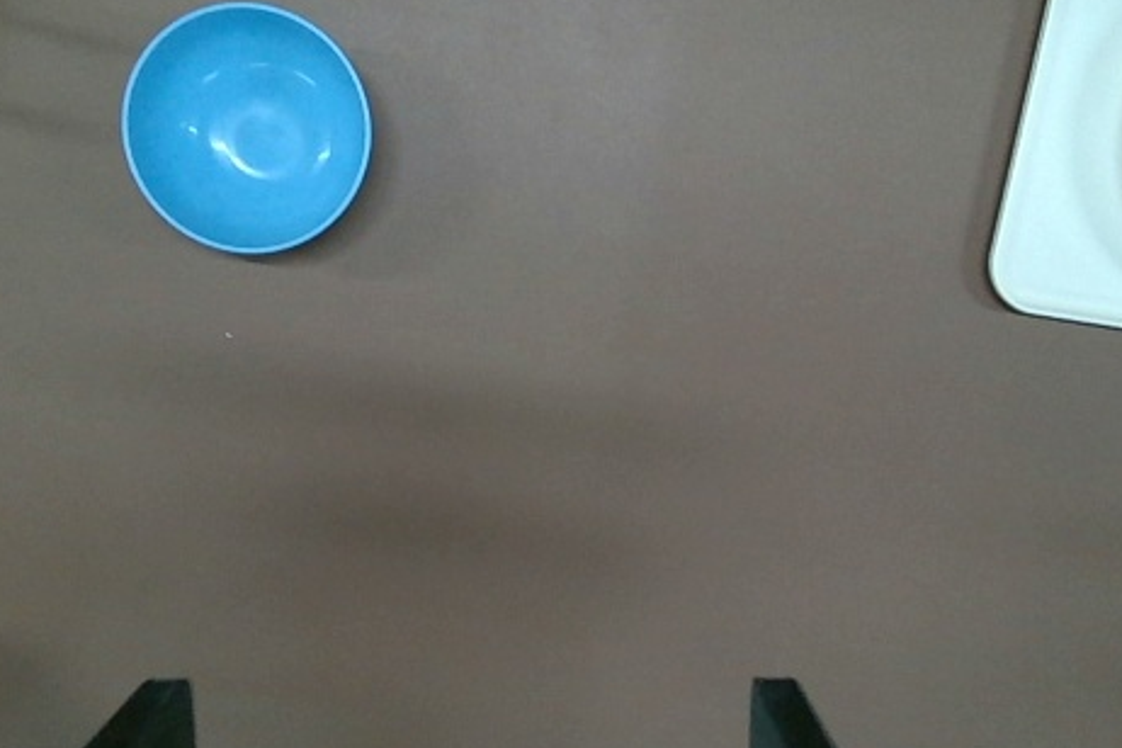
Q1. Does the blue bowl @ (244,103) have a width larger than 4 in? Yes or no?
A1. yes

